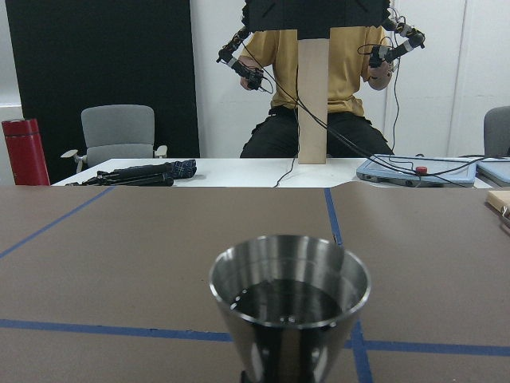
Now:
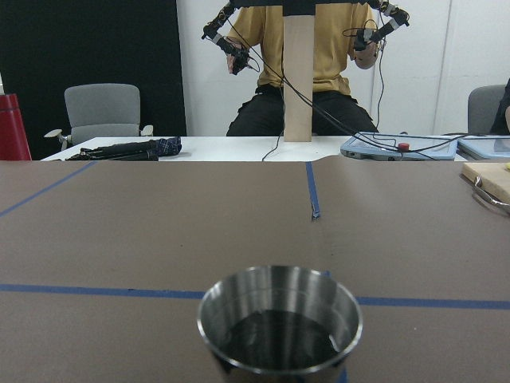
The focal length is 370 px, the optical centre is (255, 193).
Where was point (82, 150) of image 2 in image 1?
[99, 173]
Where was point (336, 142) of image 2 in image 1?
[351, 164]
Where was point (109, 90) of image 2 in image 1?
[124, 111]
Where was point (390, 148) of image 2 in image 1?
[407, 171]
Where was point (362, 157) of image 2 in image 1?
[379, 180]
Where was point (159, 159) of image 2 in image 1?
[175, 182]
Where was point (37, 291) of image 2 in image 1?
[56, 330]
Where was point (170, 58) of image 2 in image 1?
[185, 80]
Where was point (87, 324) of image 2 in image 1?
[108, 368]
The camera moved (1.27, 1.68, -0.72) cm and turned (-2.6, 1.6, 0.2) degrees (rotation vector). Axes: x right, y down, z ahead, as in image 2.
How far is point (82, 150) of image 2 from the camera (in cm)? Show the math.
Match in image 1: (99, 173)
Lens distortion: small
Without the rotation = (99, 173) rotated by (2.6, -1.6, -0.2) degrees = (86, 156)
Disparity in y = 156 − 150 = 6 px, too small to triangulate
Depth ≈ 101.1 cm
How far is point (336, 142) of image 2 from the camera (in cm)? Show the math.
Match in image 1: (351, 164)
Lens distortion: small
Without the rotation = (351, 164) rotated by (2.6, -1.6, -0.2) degrees = (340, 147)
Disparity in y = 147 − 142 = 5 px, too small to triangulate
Depth ≈ 124.1 cm
